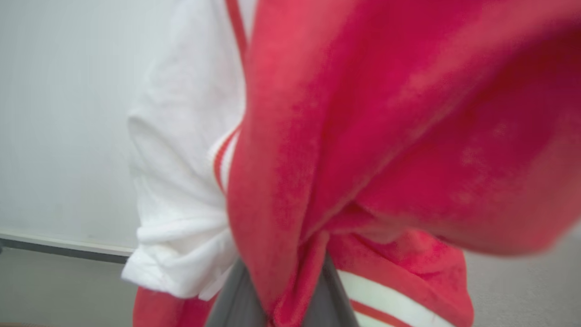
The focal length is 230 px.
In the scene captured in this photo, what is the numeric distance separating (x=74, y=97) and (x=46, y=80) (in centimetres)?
7.4

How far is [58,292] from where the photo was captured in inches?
23.02

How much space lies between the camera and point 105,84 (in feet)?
1.60

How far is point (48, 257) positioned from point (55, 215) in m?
0.21

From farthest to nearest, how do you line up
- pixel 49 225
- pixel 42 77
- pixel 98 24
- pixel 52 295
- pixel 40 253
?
1. pixel 40 253
2. pixel 49 225
3. pixel 52 295
4. pixel 42 77
5. pixel 98 24

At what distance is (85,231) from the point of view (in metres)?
0.63

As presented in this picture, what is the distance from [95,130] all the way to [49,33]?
0.22 metres

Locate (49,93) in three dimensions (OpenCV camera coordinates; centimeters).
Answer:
(-56.0, -16.5, 50.1)

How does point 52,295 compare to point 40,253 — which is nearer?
point 52,295

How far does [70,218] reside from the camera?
61.8cm

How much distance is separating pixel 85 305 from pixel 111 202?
0.30m

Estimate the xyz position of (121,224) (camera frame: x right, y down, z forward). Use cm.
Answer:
(-47.9, 17.1, 61.3)

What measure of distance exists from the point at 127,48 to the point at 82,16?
0.357 feet

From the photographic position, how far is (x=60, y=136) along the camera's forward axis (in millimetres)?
535

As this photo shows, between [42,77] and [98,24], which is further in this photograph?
[42,77]

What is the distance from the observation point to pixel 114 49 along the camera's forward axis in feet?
1.53

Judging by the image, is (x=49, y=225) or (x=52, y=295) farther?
(x=49, y=225)

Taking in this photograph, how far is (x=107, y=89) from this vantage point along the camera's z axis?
1.613 feet

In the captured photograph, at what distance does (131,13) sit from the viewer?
44.1cm

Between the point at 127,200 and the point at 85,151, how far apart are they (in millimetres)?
154

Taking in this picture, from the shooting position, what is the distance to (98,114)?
1.678ft

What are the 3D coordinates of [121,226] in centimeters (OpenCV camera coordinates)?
(-48.1, 17.8, 61.6)

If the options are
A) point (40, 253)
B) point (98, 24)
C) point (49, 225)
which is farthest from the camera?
point (40, 253)
